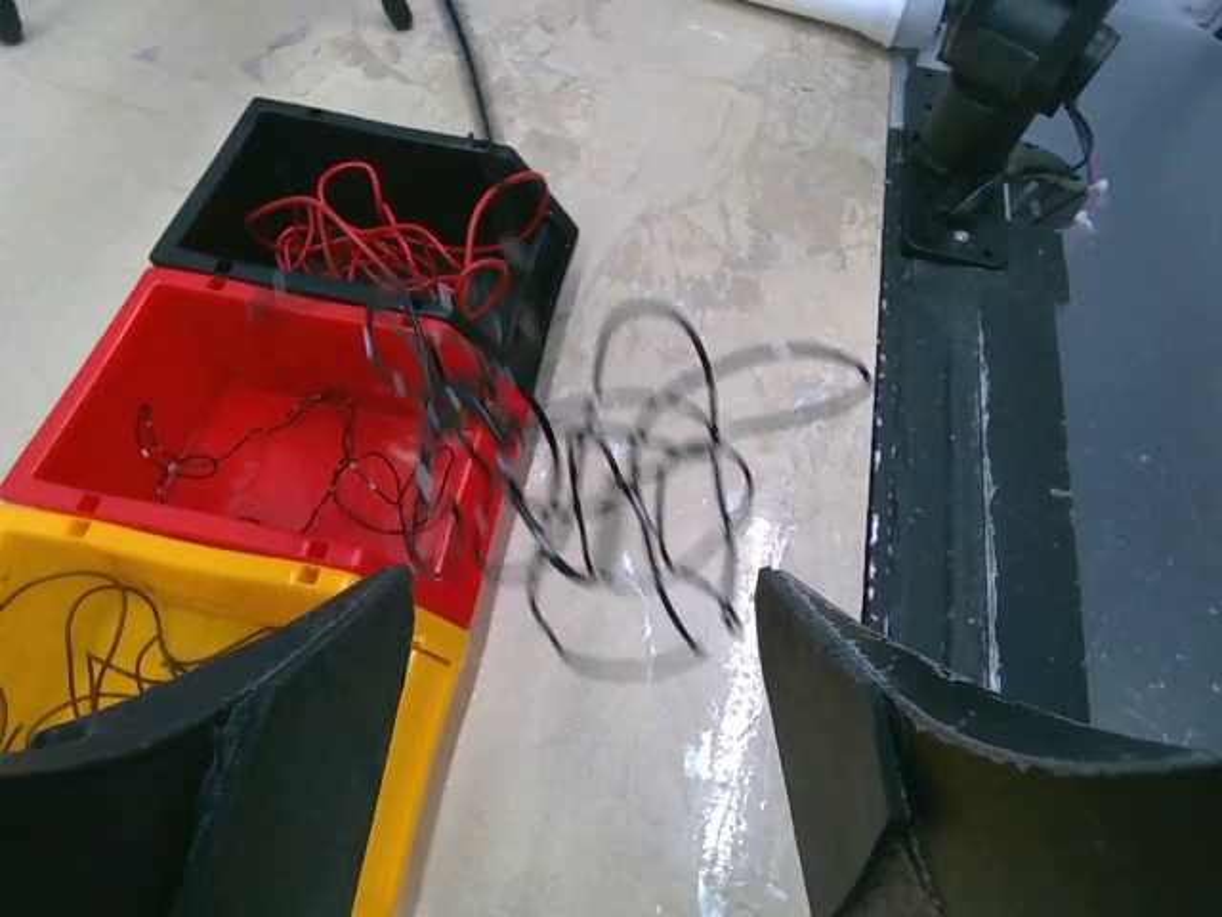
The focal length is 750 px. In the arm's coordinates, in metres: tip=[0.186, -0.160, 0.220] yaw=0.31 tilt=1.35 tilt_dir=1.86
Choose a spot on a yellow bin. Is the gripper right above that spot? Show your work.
Yellow bin: pixel (214, 597)
Going straight down, the gripper lands at: (571, 748)
Offset right in the image ≈ -0.149 m
Offset up in the image ≈ 0.051 m
Image right, in the arm's axes = (cos(yaw), sin(yaw)) = (cos(0.31), sin(0.31)) = (0.952, 0.305)
Image up, in the arm's axes = (-sin(yaw), cos(yaw)) = (-0.305, 0.952)
Move = offset right · image right + offset up · image up = -0.149 · (0.952, 0.305) + 0.051 · (-0.305, 0.952) = (-0.157, 0.003) m
Goal = tip + move = (0.186, -0.160) + (-0.157, 0.003) = (0.029, -0.157) m
Length of the move = √((-0.157)² + 0.003²) = 0.157 m
Lined up (within 0.02 m)? 0.157 ≥ 0.02, so no
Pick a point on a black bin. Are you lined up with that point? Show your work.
Black bin: pixel (281, 144)
Going straight down, the gripper lands at: (571, 748)
Offset right in the image ≈ -0.165 m
Offset up in the image ≈ 0.294 m
Image right, in the arm's axes = (cos(yaw), sin(yaw)) = (cos(0.31), sin(0.31)) = (0.952, 0.305)
Image up, in the arm's axes = (-sin(yaw), cos(yaw)) = (-0.305, 0.952)
Move = offset right · image right + offset up · image up = -0.165 · (0.952, 0.305) + 0.294 · (-0.305, 0.952) = (-0.247, 0.230) m
Goal = tip + move = (0.186, -0.160) + (-0.247, 0.230) = (-0.061, 0.070) m
Length of the move = √((-0.247)² + 0.230²) = 0.338 m
Lined up (within 0.02 m)? 0.338 ≥ 0.02, so no
